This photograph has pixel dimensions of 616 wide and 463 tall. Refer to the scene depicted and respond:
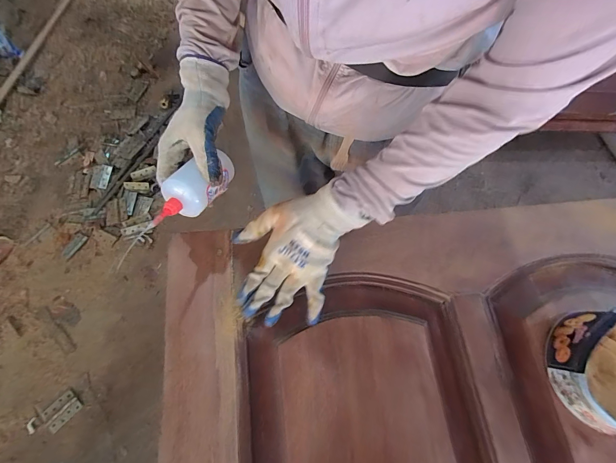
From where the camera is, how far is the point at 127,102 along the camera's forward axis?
4.686 ft

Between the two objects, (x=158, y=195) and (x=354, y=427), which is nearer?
(x=354, y=427)

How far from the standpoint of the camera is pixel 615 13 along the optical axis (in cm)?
18.9

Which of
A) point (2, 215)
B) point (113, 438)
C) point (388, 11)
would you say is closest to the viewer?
point (388, 11)

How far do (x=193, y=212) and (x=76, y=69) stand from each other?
5.415 ft

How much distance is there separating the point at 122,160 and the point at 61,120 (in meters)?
0.378

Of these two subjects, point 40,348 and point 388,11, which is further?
point 40,348

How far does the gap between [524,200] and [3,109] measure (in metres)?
2.278

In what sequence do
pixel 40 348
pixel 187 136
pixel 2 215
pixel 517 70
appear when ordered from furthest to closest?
pixel 2 215 > pixel 40 348 > pixel 187 136 > pixel 517 70

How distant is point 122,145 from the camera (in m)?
1.331

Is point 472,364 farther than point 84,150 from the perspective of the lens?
No

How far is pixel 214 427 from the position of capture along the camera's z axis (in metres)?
0.371

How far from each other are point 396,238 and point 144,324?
3.273ft

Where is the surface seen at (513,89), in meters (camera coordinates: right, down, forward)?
(0.166, -0.114, 0.256)

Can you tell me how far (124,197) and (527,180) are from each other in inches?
66.69

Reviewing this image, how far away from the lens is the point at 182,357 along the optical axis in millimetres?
396

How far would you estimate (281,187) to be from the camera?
2.078ft

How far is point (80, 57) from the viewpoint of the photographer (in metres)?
1.533

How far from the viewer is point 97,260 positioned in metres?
1.171

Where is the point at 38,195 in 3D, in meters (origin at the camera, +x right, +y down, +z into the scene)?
(-1.052, -0.139, 1.241)

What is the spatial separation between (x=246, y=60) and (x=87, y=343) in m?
1.094

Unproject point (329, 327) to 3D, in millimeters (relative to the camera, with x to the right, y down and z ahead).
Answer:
(28, 129, 425)

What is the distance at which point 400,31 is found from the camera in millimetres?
212
